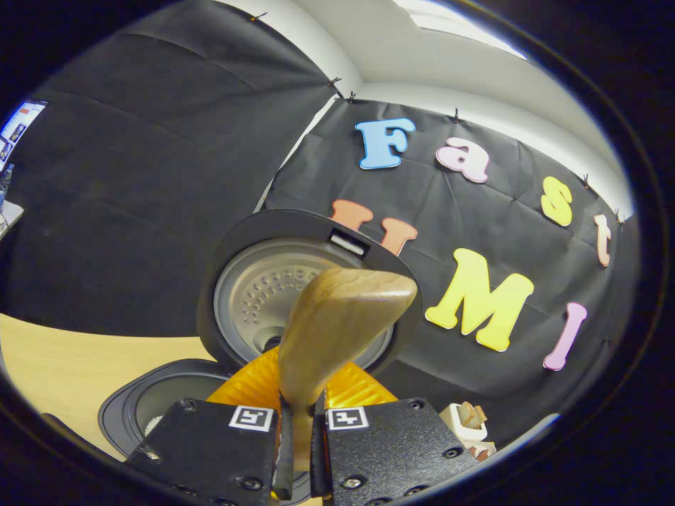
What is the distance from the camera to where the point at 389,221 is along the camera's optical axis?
30.85 inches

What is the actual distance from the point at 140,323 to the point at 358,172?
113.6 cm

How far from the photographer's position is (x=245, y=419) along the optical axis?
0.055 meters

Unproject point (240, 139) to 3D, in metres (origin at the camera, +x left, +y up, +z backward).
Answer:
(0.338, 0.490, -0.685)

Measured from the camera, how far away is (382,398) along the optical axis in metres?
0.083

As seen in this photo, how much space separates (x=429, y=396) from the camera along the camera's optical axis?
0.547m

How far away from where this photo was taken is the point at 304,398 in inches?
3.16

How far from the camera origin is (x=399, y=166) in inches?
33.44

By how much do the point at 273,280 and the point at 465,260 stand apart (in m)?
0.703

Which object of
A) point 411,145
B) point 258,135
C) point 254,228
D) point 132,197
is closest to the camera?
point 254,228

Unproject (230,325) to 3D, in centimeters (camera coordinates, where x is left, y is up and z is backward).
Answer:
(12.4, -9.8, -23.1)

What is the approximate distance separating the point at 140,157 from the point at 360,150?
0.907 metres

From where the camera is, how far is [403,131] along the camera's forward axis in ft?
2.960

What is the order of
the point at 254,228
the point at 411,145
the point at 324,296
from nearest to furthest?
1. the point at 324,296
2. the point at 254,228
3. the point at 411,145

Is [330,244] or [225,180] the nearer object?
[330,244]

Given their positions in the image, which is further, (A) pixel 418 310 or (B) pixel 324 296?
(A) pixel 418 310

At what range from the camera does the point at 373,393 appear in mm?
88

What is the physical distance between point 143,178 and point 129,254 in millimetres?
334

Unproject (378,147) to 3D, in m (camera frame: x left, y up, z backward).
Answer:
(-0.203, 0.528, -0.891)

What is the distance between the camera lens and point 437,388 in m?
0.551

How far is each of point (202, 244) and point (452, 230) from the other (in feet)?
2.986

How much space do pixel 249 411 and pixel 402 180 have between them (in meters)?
0.909

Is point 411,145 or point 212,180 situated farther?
point 411,145
